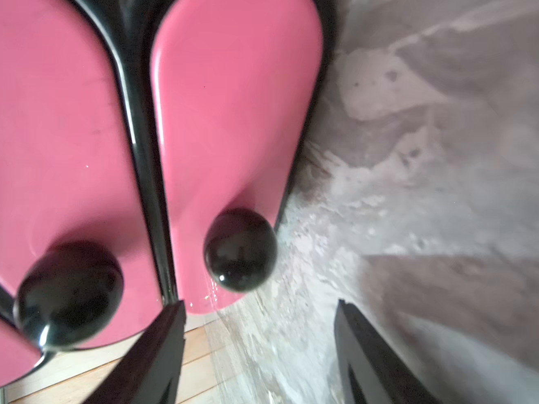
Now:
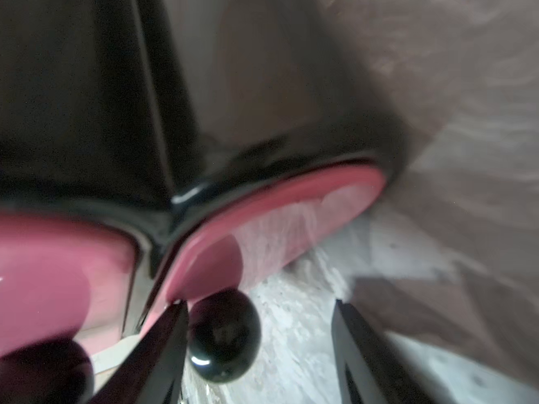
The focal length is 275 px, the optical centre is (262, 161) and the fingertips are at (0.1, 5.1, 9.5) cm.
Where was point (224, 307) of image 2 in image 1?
[232, 220]
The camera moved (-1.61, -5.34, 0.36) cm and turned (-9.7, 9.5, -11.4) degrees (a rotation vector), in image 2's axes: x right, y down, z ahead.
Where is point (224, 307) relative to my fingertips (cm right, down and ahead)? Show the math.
In image 1: (232, 220)
Lens distortion: small
Corrected for the turn = (232, 220) rotated by (9.7, -9.5, 11.4) degrees = (179, 162)
Parallax in y = 162 - 307 = -145 px
Pixels from centre = 162 - 161 = 1 px
Depth = (focal length × move down - pixels from centre × move ahead) / parallax = (275 × (-5.34) - 1 × 0.36) / (-145) = (-1468.5 - 0.36) / (-145) = -1468.86 / (-145) = 10.1 cm
Right of the camera ≈ -1.4 cm
Down from the camera ≈ 5.0 cm
Offset = (right, down, depth) - fingertips = (-1.4, 5.0, 10.1) - (0.1, 5.1, 9.5) = (-1.5, -0.1, 0.6) cm
If I closed now, would that point be between the fingertips? maybe
